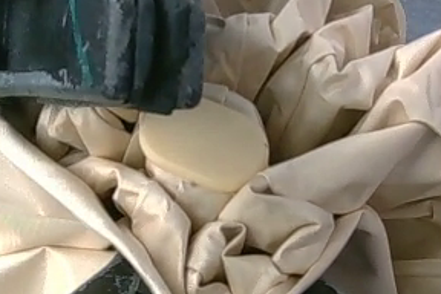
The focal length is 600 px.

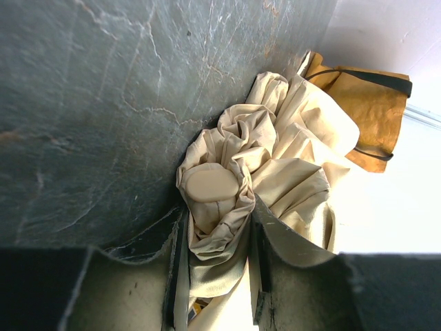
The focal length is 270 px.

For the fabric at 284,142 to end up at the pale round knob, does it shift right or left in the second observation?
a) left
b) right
a) left
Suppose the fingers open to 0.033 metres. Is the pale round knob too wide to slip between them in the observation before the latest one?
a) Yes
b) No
b) No
